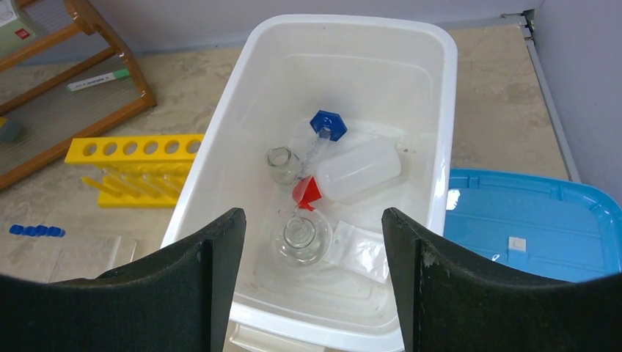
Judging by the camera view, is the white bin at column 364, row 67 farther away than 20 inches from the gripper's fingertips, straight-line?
no
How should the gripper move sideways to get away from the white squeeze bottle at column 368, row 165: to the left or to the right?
left
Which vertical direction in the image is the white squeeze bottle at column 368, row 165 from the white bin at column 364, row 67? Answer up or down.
down
